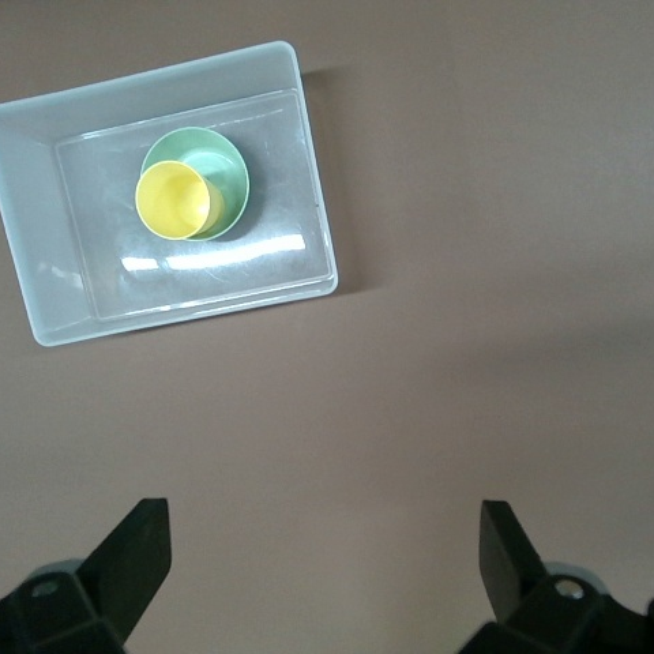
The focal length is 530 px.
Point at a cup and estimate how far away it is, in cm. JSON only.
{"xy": [176, 200], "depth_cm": 53.9}
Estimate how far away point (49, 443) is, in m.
0.656
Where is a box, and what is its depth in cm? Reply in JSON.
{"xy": [21, 203], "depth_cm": 54.5}
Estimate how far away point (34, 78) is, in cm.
59.8
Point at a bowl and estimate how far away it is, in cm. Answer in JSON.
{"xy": [225, 170], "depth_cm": 60.2}
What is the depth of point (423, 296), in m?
0.611
